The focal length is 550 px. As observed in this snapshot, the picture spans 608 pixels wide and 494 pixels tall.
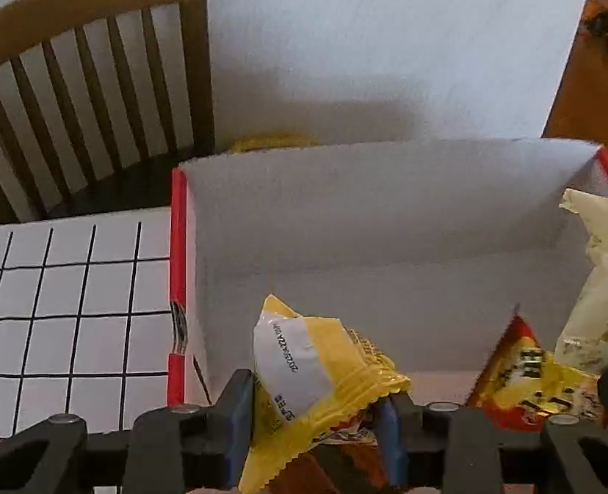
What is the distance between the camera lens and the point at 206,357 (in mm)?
349

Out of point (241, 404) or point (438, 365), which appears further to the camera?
point (438, 365)

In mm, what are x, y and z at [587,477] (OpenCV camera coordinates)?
(43, 35, 70)

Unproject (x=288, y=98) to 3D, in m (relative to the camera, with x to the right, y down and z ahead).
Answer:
(-0.032, -0.312, 1.130)

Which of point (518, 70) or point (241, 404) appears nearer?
point (241, 404)

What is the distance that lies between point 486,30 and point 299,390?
3.669ft

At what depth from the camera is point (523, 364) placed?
286 mm

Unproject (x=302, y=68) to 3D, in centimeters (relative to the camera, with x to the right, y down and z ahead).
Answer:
(-0.3, -36.2, 107.7)

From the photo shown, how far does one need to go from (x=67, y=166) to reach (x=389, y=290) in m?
0.703

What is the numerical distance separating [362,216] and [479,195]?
82 mm

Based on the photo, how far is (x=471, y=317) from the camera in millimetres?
373

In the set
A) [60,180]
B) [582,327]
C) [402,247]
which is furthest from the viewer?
[60,180]

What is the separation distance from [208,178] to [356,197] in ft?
0.310

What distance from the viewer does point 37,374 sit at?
34.0 centimetres

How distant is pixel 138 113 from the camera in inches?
35.11

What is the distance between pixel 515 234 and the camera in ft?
1.288

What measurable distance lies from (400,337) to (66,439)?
0.299 m

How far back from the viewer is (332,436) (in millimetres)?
132

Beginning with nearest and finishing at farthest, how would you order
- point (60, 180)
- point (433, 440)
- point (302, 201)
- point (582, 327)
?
point (433, 440) → point (582, 327) → point (302, 201) → point (60, 180)

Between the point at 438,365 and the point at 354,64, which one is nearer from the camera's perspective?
the point at 438,365

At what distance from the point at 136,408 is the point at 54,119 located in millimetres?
653

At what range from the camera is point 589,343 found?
146mm

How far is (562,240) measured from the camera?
1.293 ft
